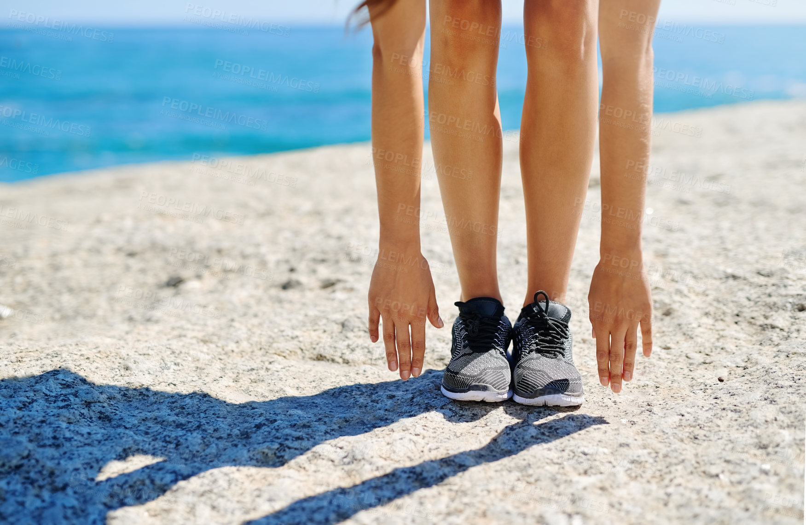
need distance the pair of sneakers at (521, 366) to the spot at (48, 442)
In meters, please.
0.566 meters
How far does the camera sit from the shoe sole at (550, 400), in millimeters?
948 millimeters
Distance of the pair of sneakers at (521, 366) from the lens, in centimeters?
97.6 centimeters
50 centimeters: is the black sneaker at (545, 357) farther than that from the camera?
yes
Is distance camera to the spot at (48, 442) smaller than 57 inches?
yes
